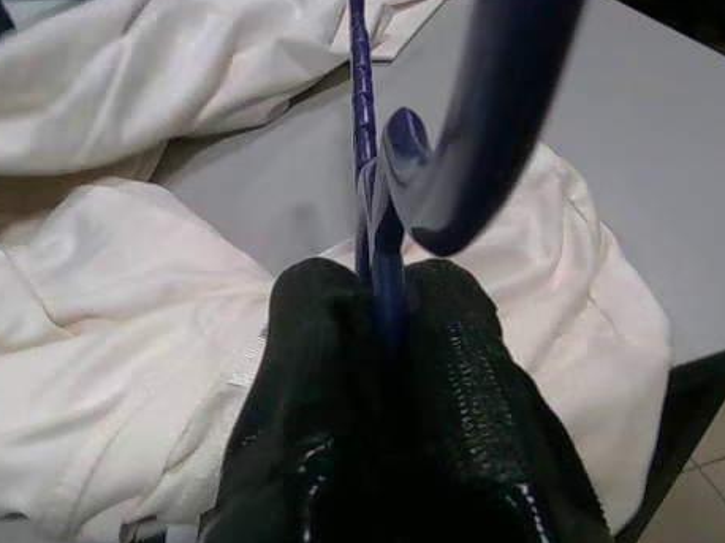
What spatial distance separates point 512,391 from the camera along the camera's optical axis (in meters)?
0.065

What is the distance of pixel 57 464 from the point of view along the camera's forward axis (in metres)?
0.161

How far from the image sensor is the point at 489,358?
6.8 centimetres

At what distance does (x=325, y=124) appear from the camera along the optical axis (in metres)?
0.329

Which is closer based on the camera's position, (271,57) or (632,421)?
(632,421)

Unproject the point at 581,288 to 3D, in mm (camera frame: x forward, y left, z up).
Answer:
(218, -72, -6)

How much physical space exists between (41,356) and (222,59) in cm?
18.1

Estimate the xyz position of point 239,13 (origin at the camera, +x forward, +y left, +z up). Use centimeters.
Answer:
(33.2, 6.5, 13.7)

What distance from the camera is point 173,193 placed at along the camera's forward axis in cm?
28.9

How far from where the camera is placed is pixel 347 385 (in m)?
0.066

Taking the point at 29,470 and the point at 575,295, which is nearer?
the point at 29,470

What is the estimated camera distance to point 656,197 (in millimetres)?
293

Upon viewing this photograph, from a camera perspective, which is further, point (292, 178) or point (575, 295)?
point (292, 178)

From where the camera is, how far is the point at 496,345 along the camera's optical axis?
7.1 cm

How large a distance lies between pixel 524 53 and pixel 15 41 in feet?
0.887

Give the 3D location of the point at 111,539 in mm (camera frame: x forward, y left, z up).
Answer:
(160, 62, -66)

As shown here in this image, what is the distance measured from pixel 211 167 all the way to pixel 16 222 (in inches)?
3.60

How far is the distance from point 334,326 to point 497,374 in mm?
19

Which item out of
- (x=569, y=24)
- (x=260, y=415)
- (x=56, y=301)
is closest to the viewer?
(x=569, y=24)

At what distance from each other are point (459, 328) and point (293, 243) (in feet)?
0.629

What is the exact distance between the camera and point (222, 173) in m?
0.299

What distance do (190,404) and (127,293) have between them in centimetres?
5.5

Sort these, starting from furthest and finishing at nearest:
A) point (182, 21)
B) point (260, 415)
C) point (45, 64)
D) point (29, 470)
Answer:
point (182, 21), point (45, 64), point (29, 470), point (260, 415)
